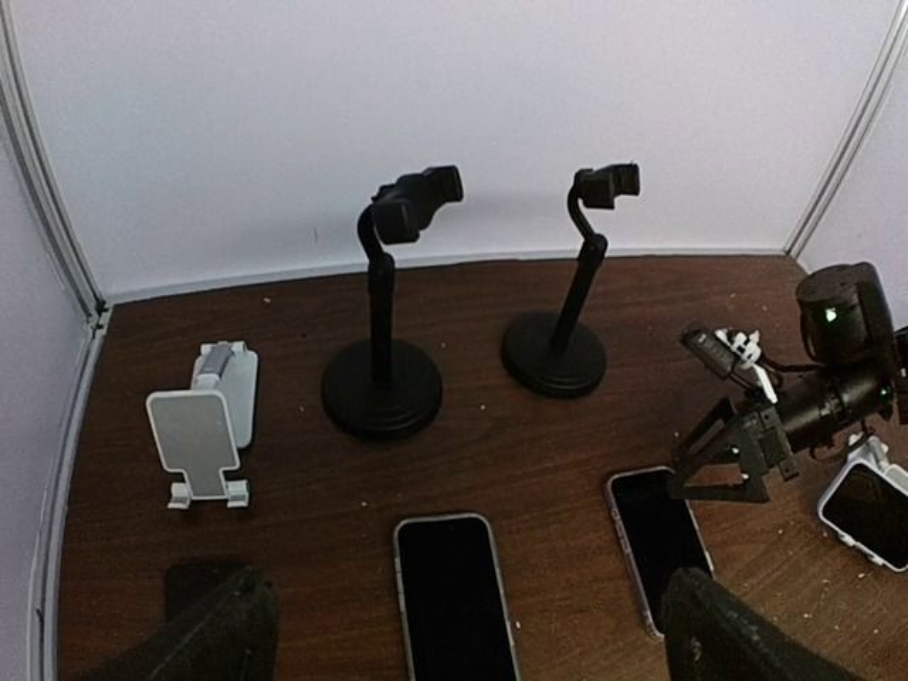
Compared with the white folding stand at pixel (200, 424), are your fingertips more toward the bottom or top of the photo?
The fingertips are closer to the bottom edge than the white folding stand at pixel (200, 424).
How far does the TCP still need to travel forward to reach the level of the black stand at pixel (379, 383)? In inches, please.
Around 12.2 in forward.
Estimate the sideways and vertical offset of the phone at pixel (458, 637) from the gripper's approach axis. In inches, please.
In the gripper's frame, pointing the fingers straight at the phone at pixel (458, 637) calls for a shift of 0.3 in to the left and 8.4 in down.
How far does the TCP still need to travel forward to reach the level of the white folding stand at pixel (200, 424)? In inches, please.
Around 7.8 in forward.
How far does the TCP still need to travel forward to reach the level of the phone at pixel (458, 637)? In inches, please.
Around 4.9 in forward.
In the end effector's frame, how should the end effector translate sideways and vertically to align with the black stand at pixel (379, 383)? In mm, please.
The alignment correction needed for the black stand at pixel (379, 383) in the gripper's own frame is 83 mm to the left and 111 mm down.
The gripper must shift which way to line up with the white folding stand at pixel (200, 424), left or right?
From what I can see, left.
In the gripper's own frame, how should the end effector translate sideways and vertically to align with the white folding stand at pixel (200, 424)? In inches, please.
The gripper should go 7.8 in to the left and 3.5 in down.
